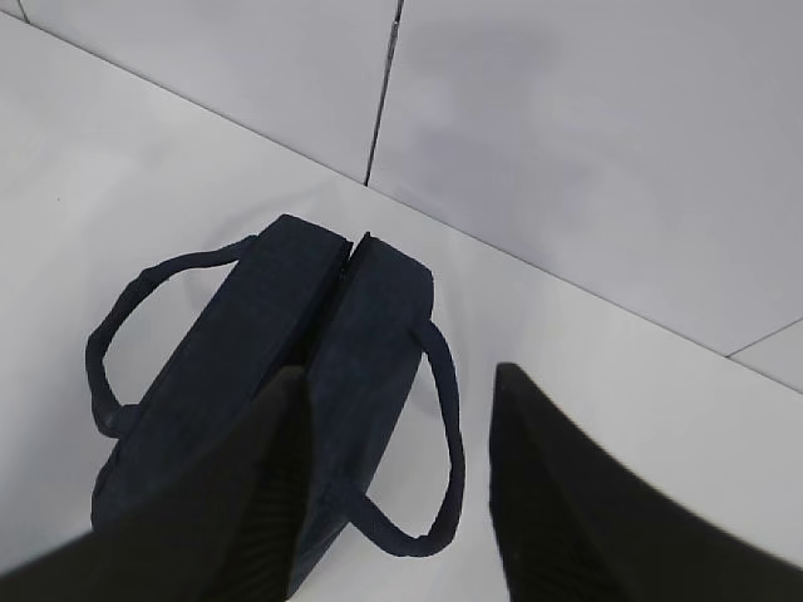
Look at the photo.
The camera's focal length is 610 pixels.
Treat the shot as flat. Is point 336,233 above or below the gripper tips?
above

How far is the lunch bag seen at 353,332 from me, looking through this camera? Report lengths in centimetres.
37.5

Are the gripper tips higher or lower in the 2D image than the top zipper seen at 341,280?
lower

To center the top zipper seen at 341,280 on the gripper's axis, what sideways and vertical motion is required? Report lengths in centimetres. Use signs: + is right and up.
[-3.2, -9.3]

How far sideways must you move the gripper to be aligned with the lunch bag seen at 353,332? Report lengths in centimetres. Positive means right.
-2.4

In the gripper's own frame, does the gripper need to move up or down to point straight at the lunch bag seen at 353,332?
down

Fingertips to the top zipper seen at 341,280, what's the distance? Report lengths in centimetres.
28.3

